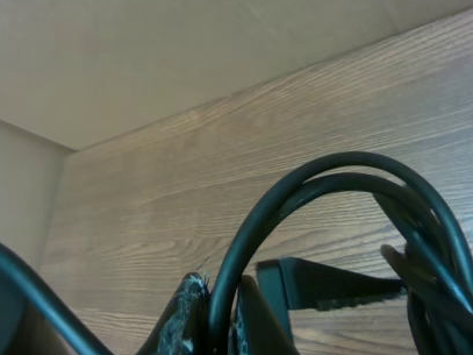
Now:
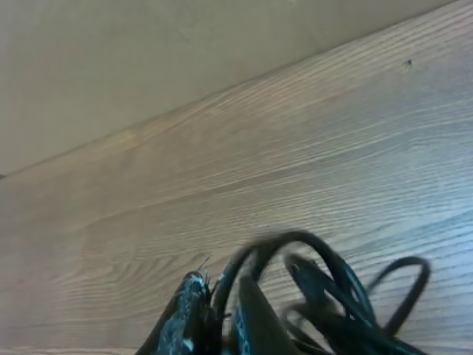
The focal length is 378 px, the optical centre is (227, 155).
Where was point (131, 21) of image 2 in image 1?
[204, 1]
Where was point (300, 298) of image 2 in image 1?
hidden
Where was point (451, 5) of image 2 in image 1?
out of view
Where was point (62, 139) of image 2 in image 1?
[130, 117]
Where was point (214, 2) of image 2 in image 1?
out of view
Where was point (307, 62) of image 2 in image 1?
[382, 44]
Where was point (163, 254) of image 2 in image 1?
[224, 233]
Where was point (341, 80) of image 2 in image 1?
[419, 64]
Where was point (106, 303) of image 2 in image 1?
[168, 276]
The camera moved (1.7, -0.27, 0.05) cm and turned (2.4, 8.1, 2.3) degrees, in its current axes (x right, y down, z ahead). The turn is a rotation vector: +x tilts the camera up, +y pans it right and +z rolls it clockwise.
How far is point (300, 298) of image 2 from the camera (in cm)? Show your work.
In image 1: hidden, so can't triangulate
Estimated depth ≈ 44.7 cm
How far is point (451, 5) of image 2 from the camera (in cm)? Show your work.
In image 1: out of view, so can't triangulate
Estimated depth ≈ 46.3 cm
